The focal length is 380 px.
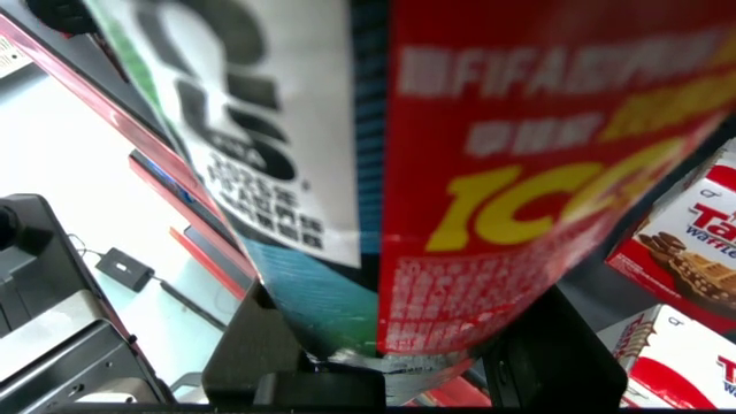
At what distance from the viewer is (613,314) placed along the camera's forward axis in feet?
0.875

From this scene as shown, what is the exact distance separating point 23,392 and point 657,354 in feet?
1.581

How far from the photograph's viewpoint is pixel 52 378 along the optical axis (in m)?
0.350

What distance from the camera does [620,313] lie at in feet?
0.873

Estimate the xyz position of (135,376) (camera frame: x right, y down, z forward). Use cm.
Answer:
(-22.7, 16.6, 36.5)

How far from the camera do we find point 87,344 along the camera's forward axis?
36.6cm

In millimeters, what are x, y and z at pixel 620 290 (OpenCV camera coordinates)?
(189, 61, 275)

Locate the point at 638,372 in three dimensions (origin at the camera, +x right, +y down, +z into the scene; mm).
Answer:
(108, 65, 147)

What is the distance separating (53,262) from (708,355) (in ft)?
1.807

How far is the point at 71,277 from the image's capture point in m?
0.404

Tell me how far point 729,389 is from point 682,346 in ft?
0.060

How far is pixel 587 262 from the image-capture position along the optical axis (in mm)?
300

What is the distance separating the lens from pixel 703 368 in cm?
14.5

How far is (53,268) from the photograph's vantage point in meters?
0.408

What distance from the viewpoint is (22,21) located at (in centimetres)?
54.0
